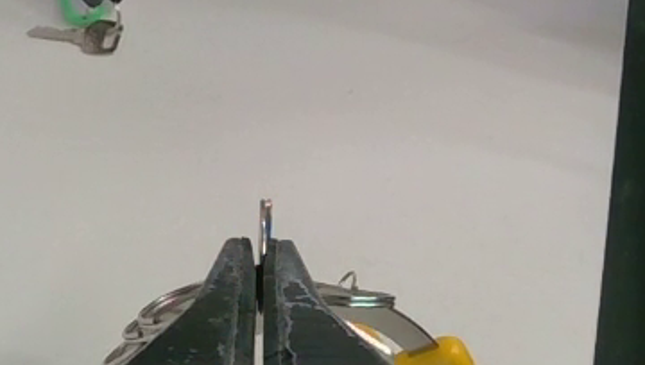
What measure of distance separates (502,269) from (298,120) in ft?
0.412

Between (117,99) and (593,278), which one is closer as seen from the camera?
(593,278)

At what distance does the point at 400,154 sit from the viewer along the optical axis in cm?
39.0

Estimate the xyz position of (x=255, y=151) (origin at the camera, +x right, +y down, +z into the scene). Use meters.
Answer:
(-0.034, -0.016, 0.381)

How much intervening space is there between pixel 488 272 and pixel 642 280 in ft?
0.244

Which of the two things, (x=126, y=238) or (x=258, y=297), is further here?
(x=126, y=238)

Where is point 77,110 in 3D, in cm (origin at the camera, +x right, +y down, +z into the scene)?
(-12.5, -3.7, 38.8)

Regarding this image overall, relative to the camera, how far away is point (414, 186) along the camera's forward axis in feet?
1.234

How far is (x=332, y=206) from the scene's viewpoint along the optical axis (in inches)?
14.29

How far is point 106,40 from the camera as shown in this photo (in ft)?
1.385

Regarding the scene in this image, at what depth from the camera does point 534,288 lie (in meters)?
0.344

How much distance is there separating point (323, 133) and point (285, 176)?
0.036m

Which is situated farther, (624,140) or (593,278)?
(624,140)

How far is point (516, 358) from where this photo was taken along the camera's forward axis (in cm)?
32.1

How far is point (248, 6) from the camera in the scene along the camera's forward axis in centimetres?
45.7

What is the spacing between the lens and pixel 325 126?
1.307 ft

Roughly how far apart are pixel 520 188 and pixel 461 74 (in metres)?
0.084

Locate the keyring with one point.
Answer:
(156, 312)
